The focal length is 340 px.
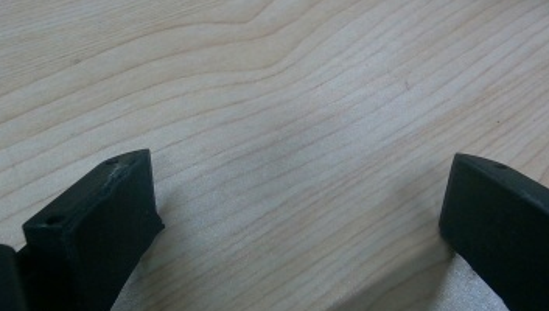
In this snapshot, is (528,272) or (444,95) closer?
(528,272)

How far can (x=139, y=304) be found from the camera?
9.0 cm

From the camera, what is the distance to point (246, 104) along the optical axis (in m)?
0.119

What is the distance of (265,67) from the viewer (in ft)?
0.416

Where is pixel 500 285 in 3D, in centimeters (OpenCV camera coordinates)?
(4.7, 2.7, 7.0)

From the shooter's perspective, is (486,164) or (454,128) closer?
(486,164)

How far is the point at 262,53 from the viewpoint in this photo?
13.0 cm

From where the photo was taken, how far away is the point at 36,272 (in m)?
0.059

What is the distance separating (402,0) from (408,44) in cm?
2.5

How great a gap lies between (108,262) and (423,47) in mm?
129

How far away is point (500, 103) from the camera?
0.398 ft

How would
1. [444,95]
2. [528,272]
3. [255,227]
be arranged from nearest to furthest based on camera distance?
[528,272], [255,227], [444,95]

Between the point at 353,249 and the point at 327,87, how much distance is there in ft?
0.189

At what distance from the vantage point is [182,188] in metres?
0.105

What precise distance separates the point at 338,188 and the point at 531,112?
0.249 ft

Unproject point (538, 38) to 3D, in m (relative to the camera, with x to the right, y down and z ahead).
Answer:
(0.105, -0.047, 0.136)

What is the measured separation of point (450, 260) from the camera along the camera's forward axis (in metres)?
0.096

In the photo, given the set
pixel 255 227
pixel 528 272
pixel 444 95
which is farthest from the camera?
pixel 444 95

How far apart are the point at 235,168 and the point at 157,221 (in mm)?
28

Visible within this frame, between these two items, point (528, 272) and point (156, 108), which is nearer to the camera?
point (528, 272)

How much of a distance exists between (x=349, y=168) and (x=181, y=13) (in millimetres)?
93

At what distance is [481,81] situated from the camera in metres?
0.125

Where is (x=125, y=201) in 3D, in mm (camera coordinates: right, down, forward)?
(-34, 10, 75)
